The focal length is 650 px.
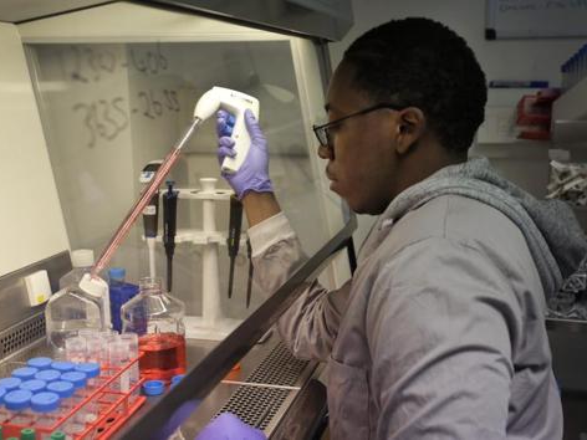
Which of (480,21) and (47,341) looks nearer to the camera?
(47,341)

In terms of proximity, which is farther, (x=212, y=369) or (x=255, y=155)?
(x=255, y=155)

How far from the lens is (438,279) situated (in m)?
0.81

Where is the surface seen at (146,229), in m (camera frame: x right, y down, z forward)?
(-0.31, 0.02, 1.36)

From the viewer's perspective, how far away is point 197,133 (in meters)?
1.38

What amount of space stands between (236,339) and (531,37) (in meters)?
1.81

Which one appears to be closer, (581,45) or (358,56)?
(358,56)

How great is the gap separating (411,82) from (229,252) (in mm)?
607

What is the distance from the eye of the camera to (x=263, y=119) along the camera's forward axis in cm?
162

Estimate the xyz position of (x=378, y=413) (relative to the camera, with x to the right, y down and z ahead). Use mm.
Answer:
(126, 287, 963)

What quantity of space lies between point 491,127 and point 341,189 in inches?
54.1

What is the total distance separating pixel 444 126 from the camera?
107cm

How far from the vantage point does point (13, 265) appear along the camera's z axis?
122 centimetres

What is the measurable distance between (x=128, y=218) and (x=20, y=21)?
46 cm

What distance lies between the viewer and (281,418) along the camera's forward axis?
1.21m

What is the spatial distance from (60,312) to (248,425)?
1.41ft

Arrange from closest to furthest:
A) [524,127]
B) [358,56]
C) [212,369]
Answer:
[212,369]
[358,56]
[524,127]

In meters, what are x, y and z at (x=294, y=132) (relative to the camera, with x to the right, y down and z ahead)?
(0.00, -0.23, 1.73)

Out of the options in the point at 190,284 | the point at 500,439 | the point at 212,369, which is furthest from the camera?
the point at 190,284

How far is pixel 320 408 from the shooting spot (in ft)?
4.42

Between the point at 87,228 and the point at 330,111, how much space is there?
1.97 ft

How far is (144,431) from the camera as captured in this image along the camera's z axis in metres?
0.72

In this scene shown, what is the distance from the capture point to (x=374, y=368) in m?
0.84
